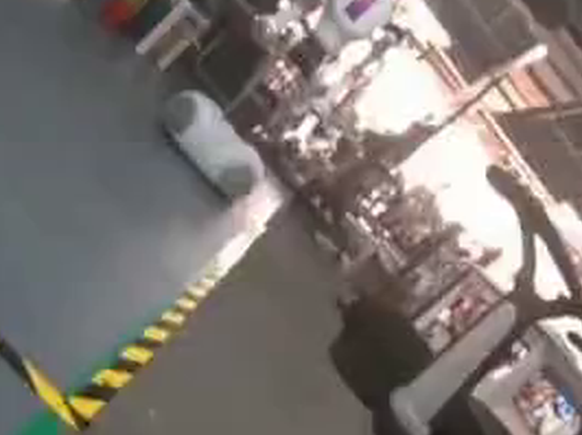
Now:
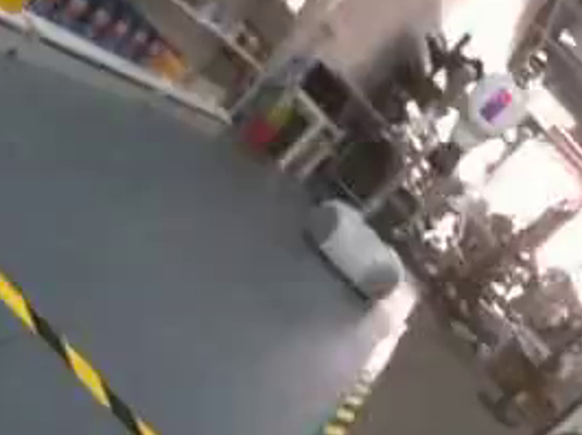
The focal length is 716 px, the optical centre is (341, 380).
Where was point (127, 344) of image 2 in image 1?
out of view
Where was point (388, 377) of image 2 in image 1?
[239, 273]
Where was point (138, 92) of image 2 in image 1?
out of view
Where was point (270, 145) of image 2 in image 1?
[126, 26]
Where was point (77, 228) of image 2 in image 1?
out of view
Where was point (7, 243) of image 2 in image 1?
out of view
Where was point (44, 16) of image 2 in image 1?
out of view
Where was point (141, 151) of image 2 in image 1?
out of view
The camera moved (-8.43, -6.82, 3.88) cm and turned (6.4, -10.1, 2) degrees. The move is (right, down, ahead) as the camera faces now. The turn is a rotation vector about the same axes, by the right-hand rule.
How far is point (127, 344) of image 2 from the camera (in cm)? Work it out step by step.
In image 1: out of view, so can't triangulate
Depth: about 130.4 cm
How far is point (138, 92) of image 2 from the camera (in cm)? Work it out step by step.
In image 1: out of view, so can't triangulate
Depth: about 283.0 cm
